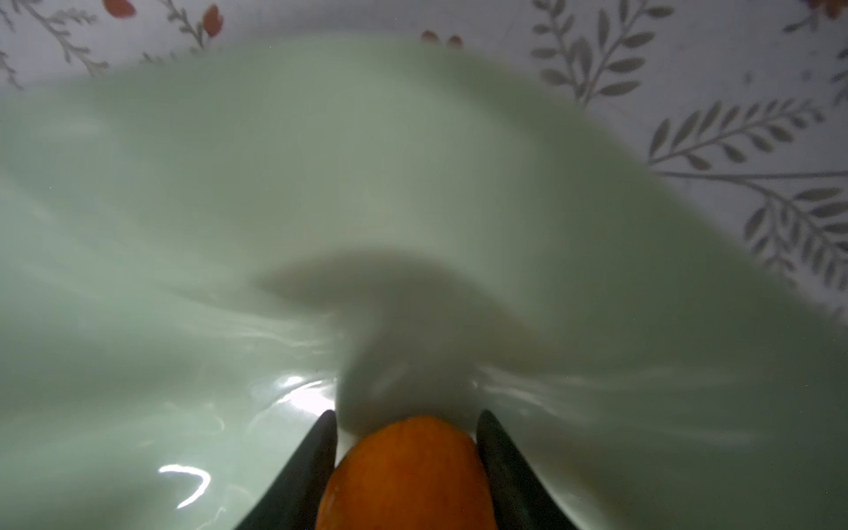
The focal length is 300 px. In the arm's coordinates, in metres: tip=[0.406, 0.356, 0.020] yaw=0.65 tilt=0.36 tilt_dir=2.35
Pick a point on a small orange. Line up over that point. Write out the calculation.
Small orange: pixel (407, 481)
Where the gripper would land: (406, 428)
Gap right in the image ≈ 0.001 m
Gap up in the image ≈ -0.002 m
Image right, in the arm's axes = (cos(yaw), sin(yaw)) = (cos(0.65), sin(0.65)) = (0.796, 0.605)
Image up, in the arm's axes = (-sin(yaw), cos(yaw)) = (-0.605, 0.796)
Move = gap right × image right + gap up × image up = 0.001 × (0.796, 0.605) + (-0.002) × (-0.605, 0.796) = (0.002, -0.001) m
Goal = tip + move = (0.406, 0.356) + (0.002, -0.001) = (0.408, 0.355) m
Distance to move = √(0.002² + (-0.001)²) = 0.002 m
Lined up before moving (within 0.02 m)? 0.002 < 0.02, so yes
